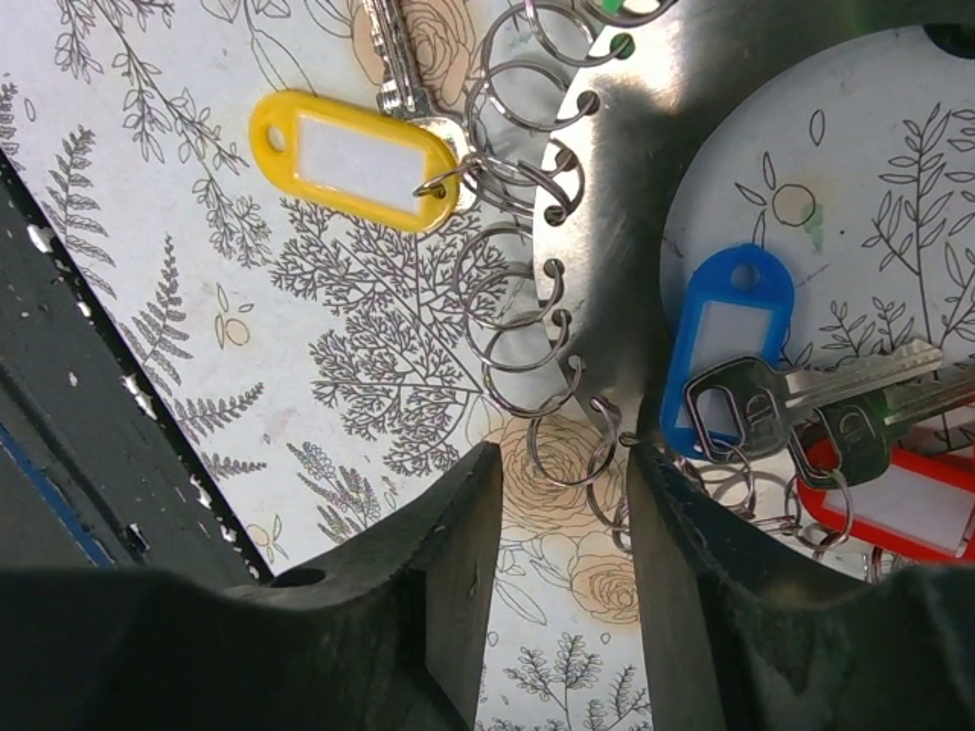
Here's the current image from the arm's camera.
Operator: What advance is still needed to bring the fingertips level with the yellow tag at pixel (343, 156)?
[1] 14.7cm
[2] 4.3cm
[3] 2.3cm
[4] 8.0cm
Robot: 2
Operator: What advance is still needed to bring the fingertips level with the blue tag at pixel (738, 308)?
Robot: 1.4cm
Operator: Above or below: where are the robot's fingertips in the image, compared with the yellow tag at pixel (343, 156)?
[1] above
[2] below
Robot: 2
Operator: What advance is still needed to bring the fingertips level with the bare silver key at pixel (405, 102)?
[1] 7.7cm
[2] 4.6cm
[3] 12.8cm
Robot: 2
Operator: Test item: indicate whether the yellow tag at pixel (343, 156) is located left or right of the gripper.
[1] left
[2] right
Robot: 1
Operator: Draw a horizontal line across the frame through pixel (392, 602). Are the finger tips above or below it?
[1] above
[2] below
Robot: 1
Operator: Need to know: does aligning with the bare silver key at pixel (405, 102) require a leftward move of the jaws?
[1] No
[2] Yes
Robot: 2
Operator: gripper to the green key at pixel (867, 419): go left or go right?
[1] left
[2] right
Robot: 2
